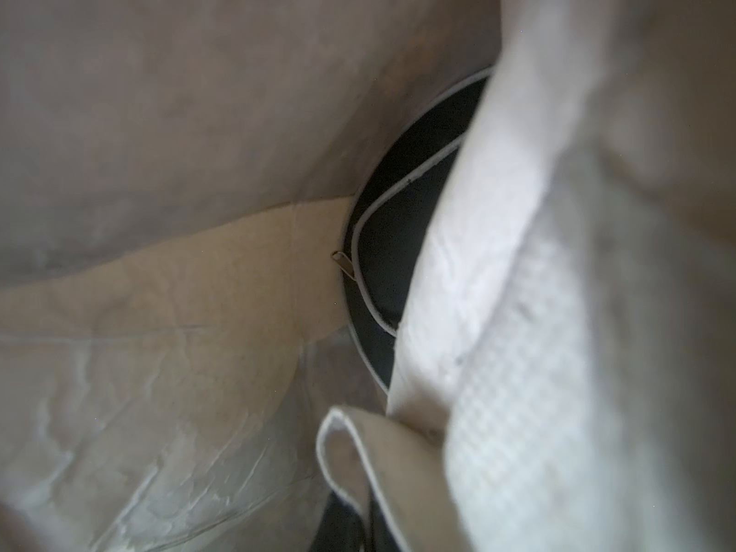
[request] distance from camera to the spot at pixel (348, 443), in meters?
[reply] I'd estimate 0.081 m.
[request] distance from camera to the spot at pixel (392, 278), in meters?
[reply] I'd estimate 0.185 m.
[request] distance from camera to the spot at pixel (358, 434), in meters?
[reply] I'd estimate 0.075 m.
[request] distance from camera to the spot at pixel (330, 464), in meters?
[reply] I'd estimate 0.077 m.
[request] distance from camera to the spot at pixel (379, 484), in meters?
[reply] I'd estimate 0.066 m.
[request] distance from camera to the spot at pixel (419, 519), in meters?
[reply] I'd estimate 0.063 m.
